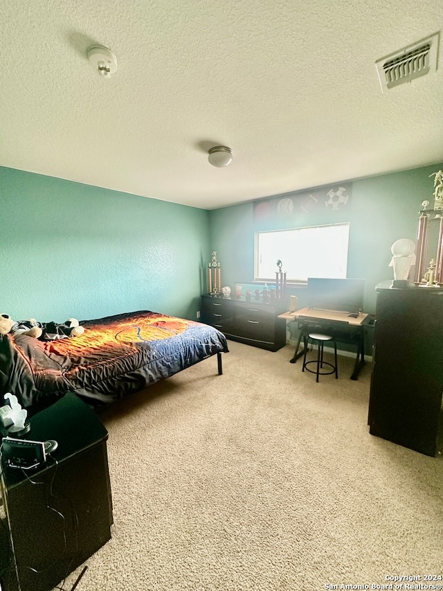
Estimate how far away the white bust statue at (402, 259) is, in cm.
191.9
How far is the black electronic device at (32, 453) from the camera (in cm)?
92.4
